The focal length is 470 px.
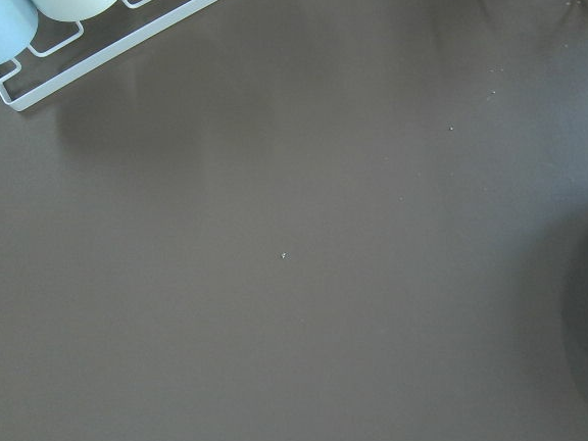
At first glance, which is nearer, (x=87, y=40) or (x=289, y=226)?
(x=289, y=226)

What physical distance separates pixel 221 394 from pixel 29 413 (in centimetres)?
14.3

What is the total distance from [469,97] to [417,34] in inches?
2.80

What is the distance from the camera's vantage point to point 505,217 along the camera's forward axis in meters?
0.37

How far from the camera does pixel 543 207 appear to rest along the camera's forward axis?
1.212ft

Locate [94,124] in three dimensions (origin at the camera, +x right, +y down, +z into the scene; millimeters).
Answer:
(-165, -80, 399)

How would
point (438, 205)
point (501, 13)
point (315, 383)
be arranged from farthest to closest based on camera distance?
1. point (501, 13)
2. point (438, 205)
3. point (315, 383)

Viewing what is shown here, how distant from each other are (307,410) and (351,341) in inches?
2.34

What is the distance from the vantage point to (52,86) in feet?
1.32

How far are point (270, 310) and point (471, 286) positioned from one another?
0.508 ft

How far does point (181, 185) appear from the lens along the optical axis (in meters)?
0.39

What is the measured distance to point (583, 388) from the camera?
1.120 feet

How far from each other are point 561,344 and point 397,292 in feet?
0.42

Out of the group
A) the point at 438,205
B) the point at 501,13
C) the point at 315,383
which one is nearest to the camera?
the point at 315,383

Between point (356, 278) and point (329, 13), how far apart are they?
22.9cm

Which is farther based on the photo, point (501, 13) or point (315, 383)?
point (501, 13)

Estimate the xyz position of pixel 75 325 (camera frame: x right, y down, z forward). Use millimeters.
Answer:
(-167, 80, 367)

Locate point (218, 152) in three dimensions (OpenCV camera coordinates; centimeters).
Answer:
(-6.1, -5.5, 39.0)

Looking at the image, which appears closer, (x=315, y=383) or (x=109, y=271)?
(x=315, y=383)

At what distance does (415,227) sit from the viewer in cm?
37.0

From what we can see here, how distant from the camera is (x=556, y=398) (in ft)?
1.12

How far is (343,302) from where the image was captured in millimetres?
361

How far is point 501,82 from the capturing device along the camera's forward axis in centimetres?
39.2
